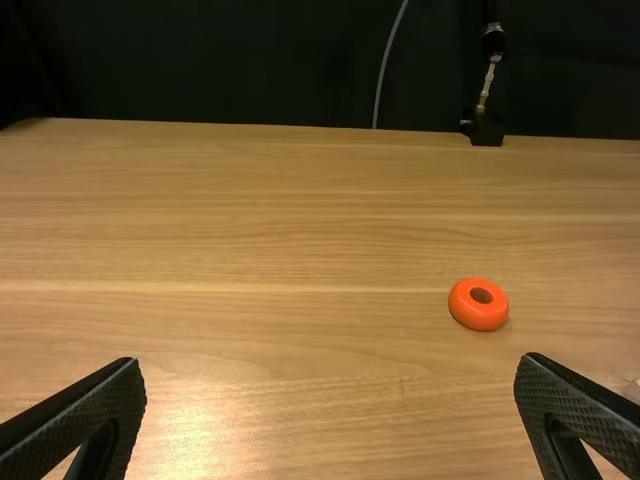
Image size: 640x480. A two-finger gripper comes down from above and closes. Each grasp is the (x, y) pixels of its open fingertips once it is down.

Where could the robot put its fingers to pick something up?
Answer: [[434, 293], [519, 329]]

